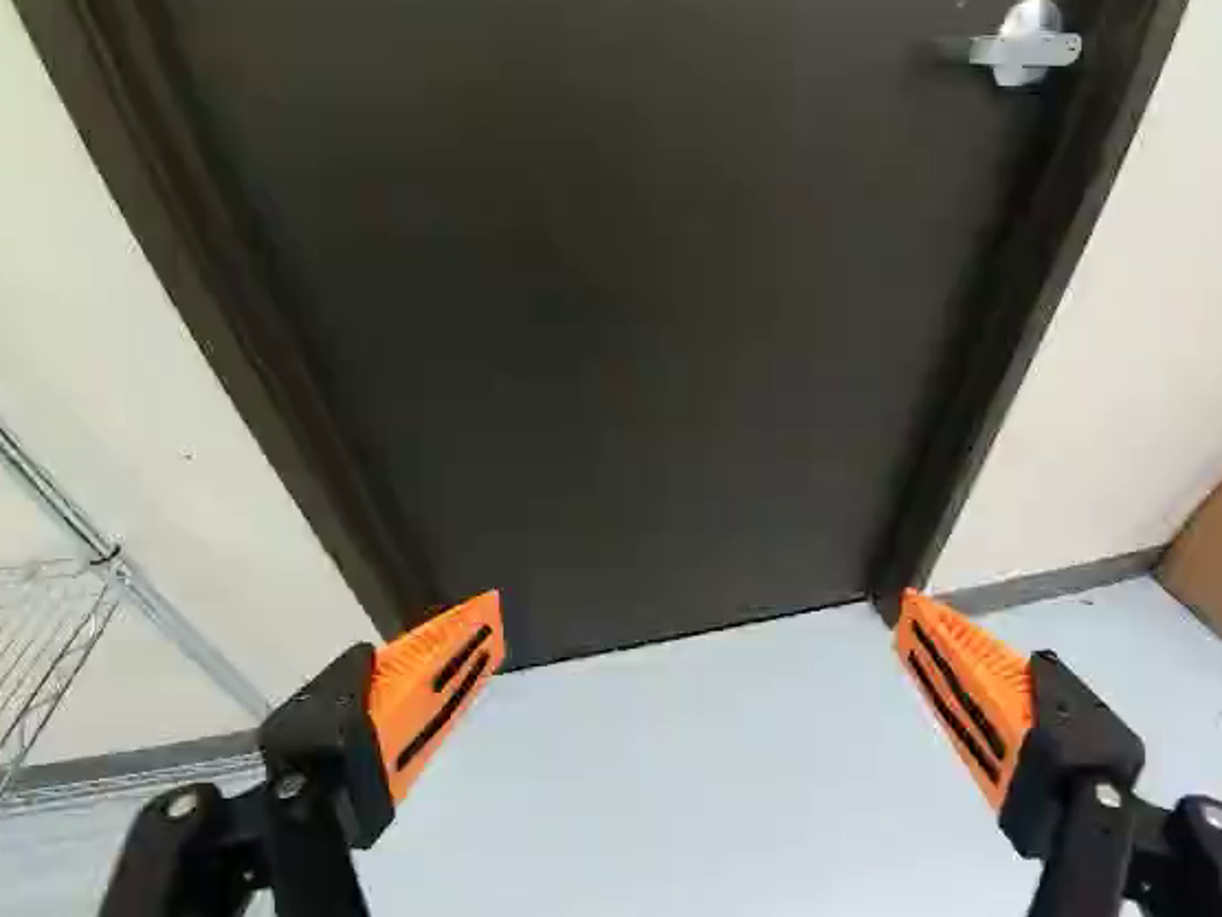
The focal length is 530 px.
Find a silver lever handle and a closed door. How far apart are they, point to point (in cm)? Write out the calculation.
Silver lever handle: at (1027, 42), depth ≈ 50.4 cm
Closed door: at (607, 291), depth ≈ 65.0 cm
Offset in the image plane ≈ 47.4 cm
Depth offset = 65.0 − 50.4 = 14.6 cm
Total distance = √(offset in the image plane² + depth offset²) = √(47.4² + 14.6²) = 49.6 cm
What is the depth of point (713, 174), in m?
0.585
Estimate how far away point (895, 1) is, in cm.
51.8
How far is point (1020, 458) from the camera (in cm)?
92.0
